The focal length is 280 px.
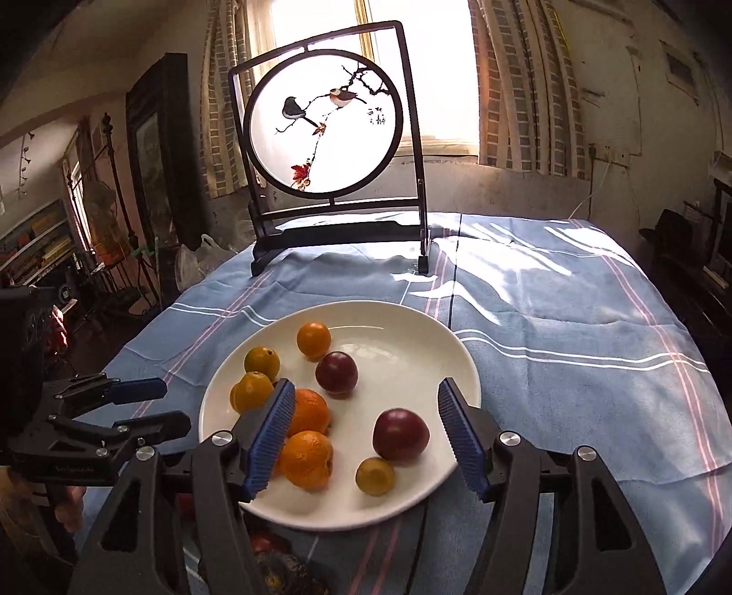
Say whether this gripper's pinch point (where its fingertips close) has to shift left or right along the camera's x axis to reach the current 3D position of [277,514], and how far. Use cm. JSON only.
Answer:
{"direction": "left", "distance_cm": 6.1}

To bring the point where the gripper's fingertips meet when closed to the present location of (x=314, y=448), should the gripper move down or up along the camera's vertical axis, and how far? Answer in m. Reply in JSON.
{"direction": "down", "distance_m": 0.057}

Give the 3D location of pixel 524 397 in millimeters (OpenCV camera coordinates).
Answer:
(147, 80, 227)

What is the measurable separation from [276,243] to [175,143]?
129.4 cm

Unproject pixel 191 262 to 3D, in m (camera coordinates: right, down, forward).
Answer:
(-0.843, -0.236, 1.148)

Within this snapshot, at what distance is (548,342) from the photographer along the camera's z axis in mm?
280

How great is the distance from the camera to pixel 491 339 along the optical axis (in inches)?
11.60

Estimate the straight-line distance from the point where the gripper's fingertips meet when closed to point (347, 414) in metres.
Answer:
0.126

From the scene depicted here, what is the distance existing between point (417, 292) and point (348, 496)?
30.2cm

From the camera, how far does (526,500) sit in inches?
1.94

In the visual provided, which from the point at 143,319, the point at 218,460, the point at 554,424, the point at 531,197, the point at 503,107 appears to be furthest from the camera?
the point at 143,319

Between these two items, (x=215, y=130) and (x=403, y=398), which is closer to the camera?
(x=403, y=398)

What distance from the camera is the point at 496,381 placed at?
0.797 feet

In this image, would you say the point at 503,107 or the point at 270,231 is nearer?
the point at 270,231

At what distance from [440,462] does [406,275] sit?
33.4cm

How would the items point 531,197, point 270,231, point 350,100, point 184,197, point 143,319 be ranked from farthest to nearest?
point 143,319, point 184,197, point 531,197, point 270,231, point 350,100

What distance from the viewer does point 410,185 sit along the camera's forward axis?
43.41 inches

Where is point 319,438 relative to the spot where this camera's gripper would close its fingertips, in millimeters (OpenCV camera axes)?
(-36, 53, 54)

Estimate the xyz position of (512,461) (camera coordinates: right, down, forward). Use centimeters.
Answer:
(4.1, 4.2, 6.4)

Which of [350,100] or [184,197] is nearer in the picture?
[350,100]

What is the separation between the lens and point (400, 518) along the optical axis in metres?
0.160

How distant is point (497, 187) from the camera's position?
0.981 m

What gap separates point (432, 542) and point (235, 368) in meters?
0.254

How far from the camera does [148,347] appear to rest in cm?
36.7

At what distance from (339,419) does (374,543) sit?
4.57 inches

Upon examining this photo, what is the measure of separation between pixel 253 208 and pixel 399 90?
1.233ft

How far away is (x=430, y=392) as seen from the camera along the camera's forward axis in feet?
0.800
